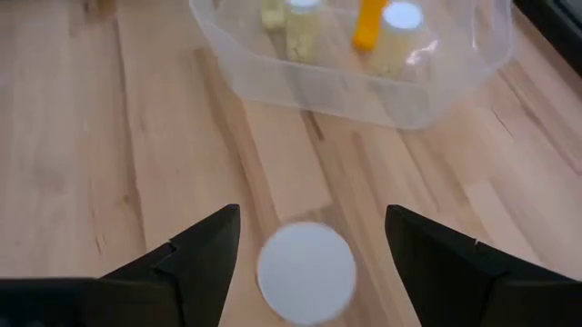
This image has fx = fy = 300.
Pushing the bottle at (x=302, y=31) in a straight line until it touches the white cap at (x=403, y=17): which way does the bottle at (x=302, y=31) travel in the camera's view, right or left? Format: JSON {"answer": "right"}
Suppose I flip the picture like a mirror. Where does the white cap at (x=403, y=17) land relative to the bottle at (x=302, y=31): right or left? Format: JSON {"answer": "left"}
